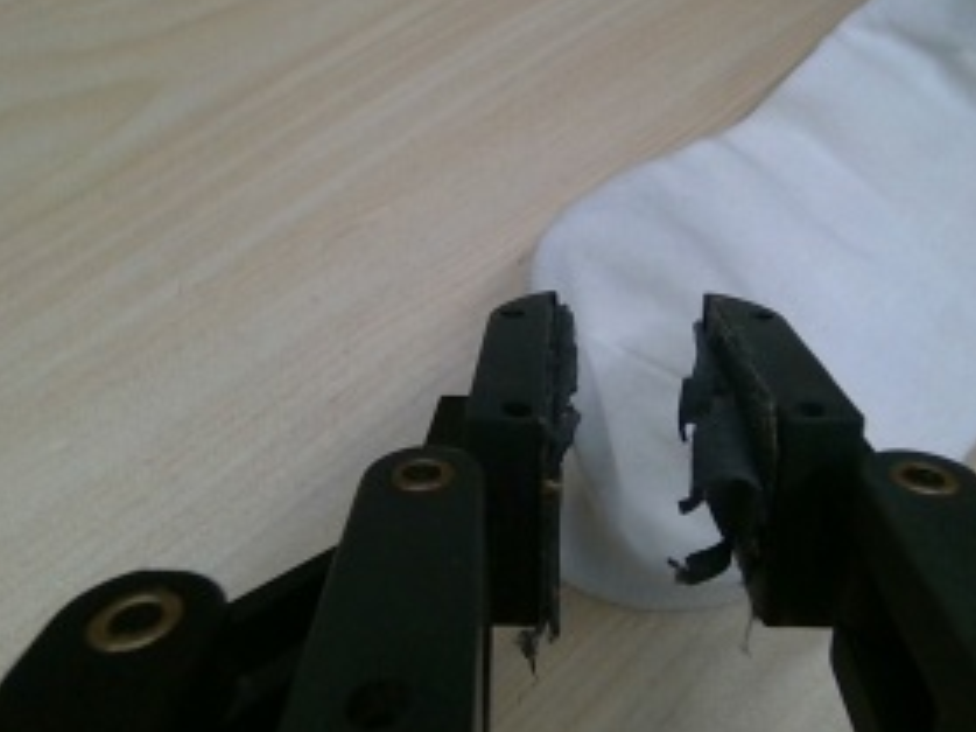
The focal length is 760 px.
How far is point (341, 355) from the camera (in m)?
0.141
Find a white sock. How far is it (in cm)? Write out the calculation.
Location: (956, 176)
Edge pixels: (741, 123), (973, 443)
Apparent size = √((973 − 741)² + (443 − 123)²) = 395 px
True size ≈ 8.6 cm
Distance = focal length × true size ÷ apparent size = 760 × 8.6 ÷ 395 = 16.5 cm
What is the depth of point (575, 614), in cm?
11.8
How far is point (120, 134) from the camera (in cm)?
16.0
